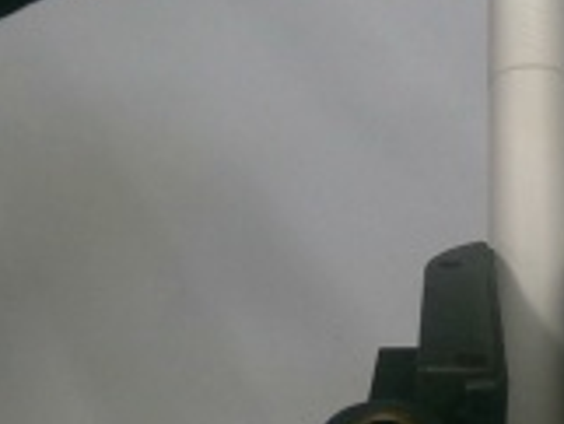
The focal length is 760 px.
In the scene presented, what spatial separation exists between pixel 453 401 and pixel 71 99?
263 millimetres

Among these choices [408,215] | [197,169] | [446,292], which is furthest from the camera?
[197,169]

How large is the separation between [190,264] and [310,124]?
0.063 m

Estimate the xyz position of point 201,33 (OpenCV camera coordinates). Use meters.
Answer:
(-0.028, -0.068, 0.309)

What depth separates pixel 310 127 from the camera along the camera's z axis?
0.883 ft

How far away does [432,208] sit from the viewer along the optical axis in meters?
0.236

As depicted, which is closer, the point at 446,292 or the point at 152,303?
the point at 446,292

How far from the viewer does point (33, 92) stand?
31.8 centimetres

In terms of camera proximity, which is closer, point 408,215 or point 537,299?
point 537,299

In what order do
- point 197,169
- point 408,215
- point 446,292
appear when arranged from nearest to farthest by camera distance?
point 446,292 < point 408,215 < point 197,169

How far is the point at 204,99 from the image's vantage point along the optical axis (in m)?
0.290

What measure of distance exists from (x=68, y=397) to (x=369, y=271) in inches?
3.79

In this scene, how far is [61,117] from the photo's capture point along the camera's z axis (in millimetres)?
306

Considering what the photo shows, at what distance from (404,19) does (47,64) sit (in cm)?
14.0

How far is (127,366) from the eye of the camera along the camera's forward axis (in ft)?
0.789

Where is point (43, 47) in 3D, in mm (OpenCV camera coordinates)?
(-90, -64, 330)

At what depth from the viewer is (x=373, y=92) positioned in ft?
0.882

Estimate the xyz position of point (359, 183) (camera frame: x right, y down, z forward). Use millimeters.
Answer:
(26, -9, 250)

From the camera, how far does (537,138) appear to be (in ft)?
0.302

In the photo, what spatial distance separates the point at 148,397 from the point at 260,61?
5.07 inches

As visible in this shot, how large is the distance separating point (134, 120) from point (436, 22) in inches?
4.51

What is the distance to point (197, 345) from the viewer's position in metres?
0.237
